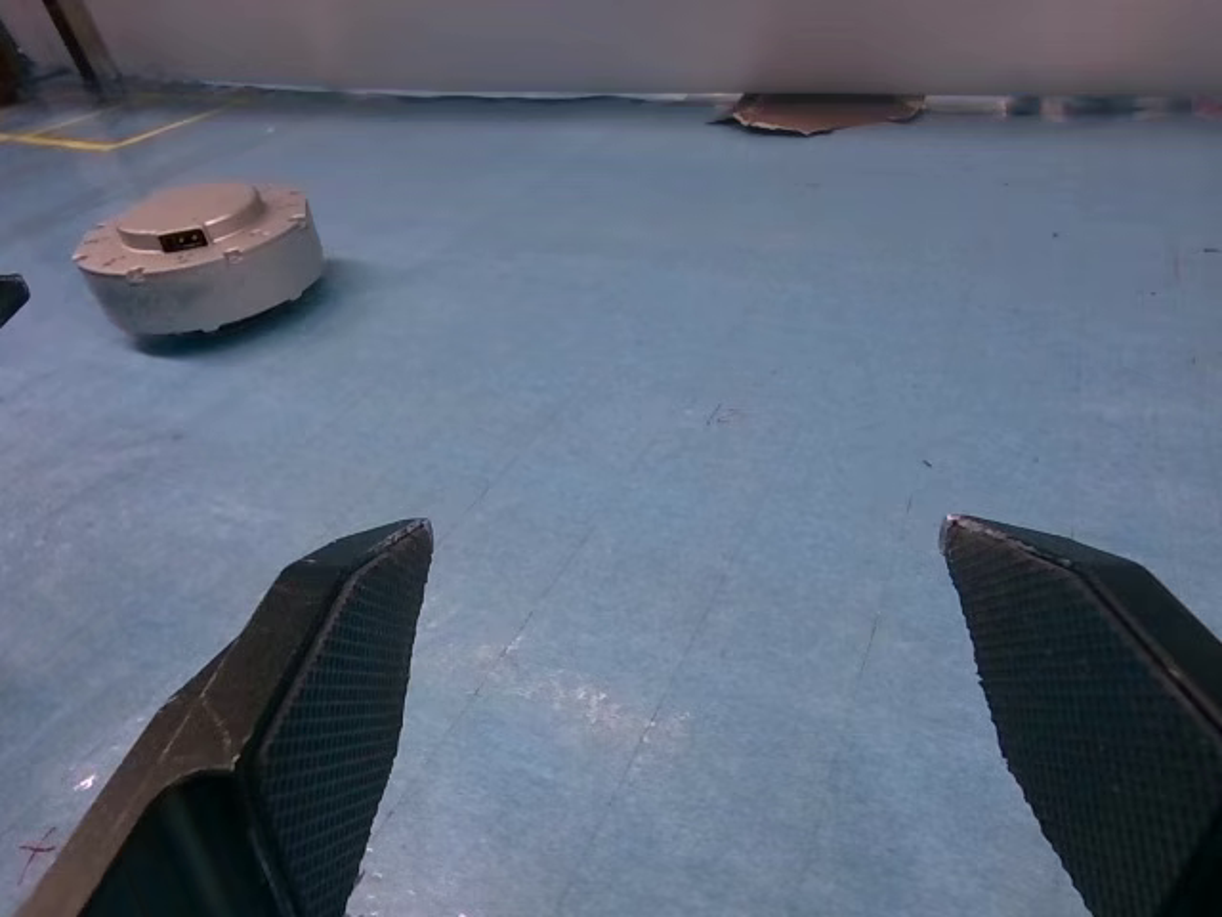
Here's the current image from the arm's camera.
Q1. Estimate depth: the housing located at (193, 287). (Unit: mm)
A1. About 319 millimeters from the camera.

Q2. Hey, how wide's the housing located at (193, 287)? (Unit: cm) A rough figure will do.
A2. Approximately 10 centimeters.

